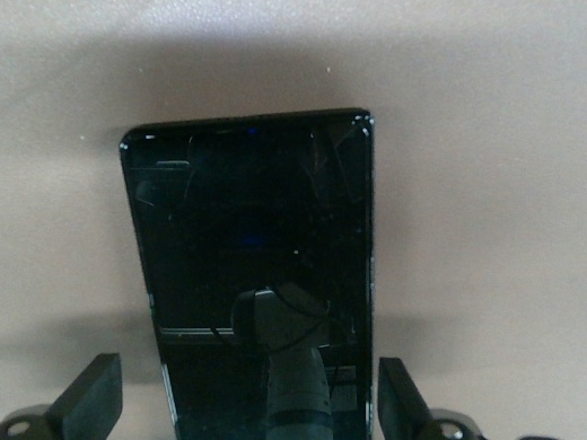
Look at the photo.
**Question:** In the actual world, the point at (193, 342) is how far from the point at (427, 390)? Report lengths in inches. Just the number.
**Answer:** 3.7

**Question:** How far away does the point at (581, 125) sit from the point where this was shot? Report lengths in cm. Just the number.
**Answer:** 13.6

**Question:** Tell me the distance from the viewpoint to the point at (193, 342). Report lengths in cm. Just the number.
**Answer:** 14.3

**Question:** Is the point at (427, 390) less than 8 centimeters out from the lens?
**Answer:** No.

